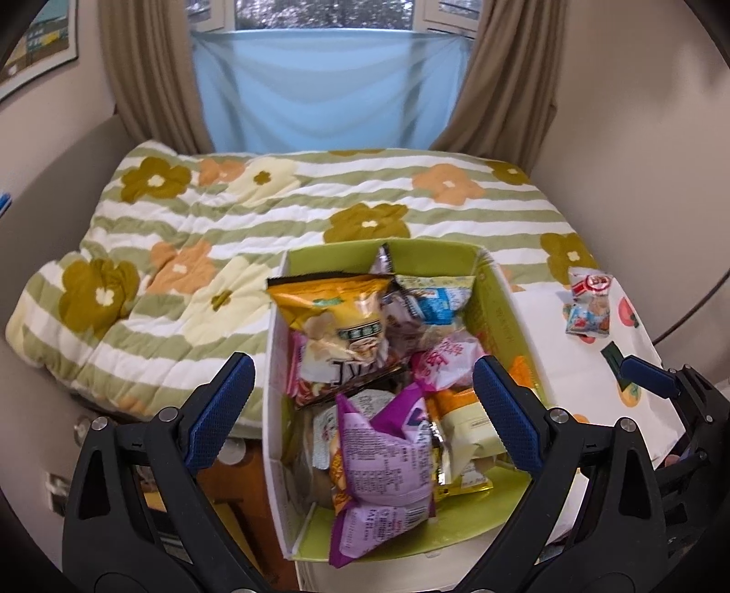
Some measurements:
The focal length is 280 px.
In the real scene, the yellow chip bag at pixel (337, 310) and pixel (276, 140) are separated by 136 cm, point to point.
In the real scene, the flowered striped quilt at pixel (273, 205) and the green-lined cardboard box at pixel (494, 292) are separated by 84 cm, point to point.
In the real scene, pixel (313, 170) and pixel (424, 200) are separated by 46 cm, point to point.
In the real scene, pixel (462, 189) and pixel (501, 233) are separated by 28 cm, point to point.
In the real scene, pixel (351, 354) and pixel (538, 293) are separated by 45 cm, point to point.
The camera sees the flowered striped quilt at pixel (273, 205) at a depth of 94 cm.
